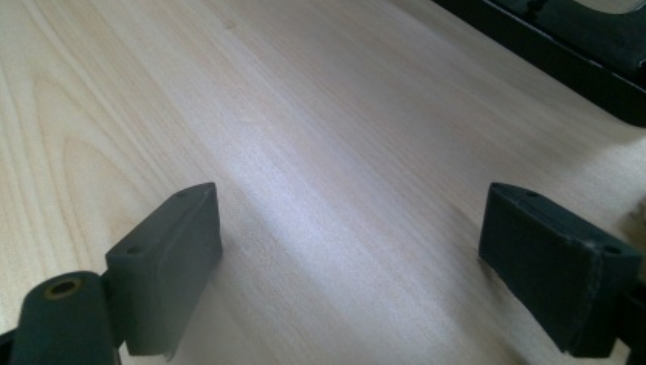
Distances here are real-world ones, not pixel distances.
Based on this photo, what's the distance between pixel (90, 48) and pixel (498, 64)?
Answer: 17.7 centimeters.
distance pixel (30, 350) and pixel (41, 183)
Answer: 9.5 centimeters.
From this vantage point, how far off is pixel (498, 64)?
Answer: 14.0 centimeters.
